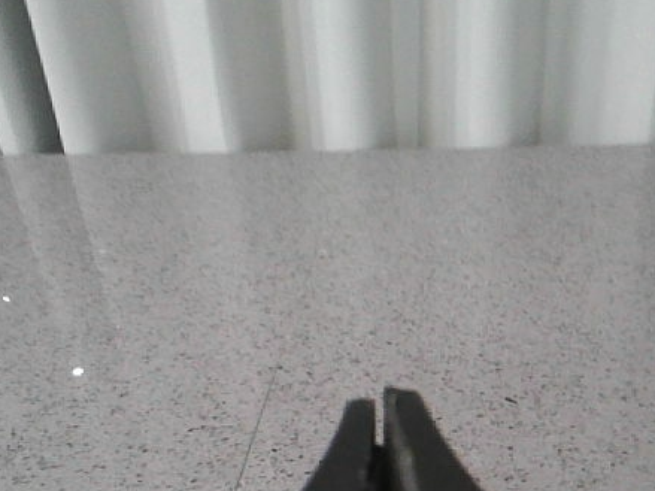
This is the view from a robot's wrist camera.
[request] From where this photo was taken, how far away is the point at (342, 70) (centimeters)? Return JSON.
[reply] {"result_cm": 66.7}
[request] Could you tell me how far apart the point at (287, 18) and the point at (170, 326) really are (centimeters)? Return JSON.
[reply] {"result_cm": 34.8}
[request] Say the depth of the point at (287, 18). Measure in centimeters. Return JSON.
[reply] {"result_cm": 67.4}
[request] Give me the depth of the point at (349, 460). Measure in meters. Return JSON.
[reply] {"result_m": 0.091}
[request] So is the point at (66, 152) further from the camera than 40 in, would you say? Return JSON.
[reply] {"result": false}
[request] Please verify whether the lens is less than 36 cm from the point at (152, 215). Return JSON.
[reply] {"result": false}
